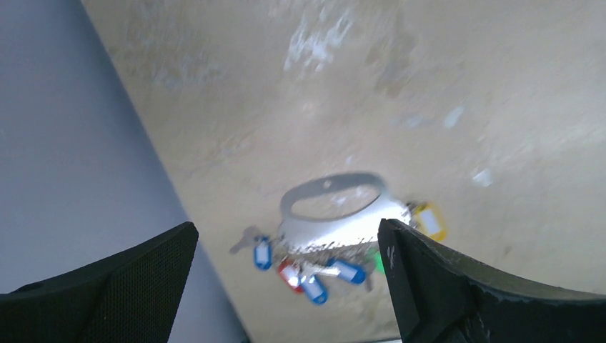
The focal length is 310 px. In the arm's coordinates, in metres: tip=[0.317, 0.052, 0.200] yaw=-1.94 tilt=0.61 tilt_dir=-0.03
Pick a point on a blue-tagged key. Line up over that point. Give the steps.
Blue-tagged key: at (352, 273)
Going straight down, the gripper lands at: (338, 150)
Offset right in the picture: about 0.024 m
Offset up in the picture: about -0.147 m
Picture right, in the arm's axes = (cos(yaw), sin(yaw)) = (cos(-1.94), sin(-1.94)) = (-0.361, -0.933)
Picture up, in the arm's axes = (-sin(yaw), cos(yaw)) = (0.933, -0.361)
Move = offset right * picture right + offset up * picture up = 0.024 * (-0.361, -0.933) + (-0.147) * (0.933, -0.361) = (-0.146, 0.031) m
Target = tip + move = (0.317, 0.052) + (-0.146, 0.031) = (0.171, 0.083) m
Length of the move = sqrt((-0.146)^2 + 0.031^2) = 0.149 m
Lined up already (within 0.02 m)? 0.149 >= 0.02, so no
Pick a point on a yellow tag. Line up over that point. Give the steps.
Yellow tag: at (426, 214)
Going straight down, the gripper lands at: (338, 150)
Offset right in the picture: about 0.097 m
Offset up in the picture: about -0.066 m
Picture right, in the arm's axes = (cos(yaw), sin(yaw)) = (cos(-1.94), sin(-1.94)) = (-0.361, -0.933)
Picture up, in the arm's axes = (-sin(yaw), cos(yaw)) = (0.933, -0.361)
Move = offset right * picture right + offset up * picture up = 0.097 * (-0.361, -0.933) + (-0.066) * (0.933, -0.361) = (-0.097, -0.067) m
Target = tip + move = (0.317, 0.052) + (-0.097, -0.067) = (0.220, -0.015) m
Length of the move = sqrt((-0.097)^2 + (-0.067)^2) = 0.118 m
Lined up already (within 0.02 m)? 0.118 >= 0.02, so no
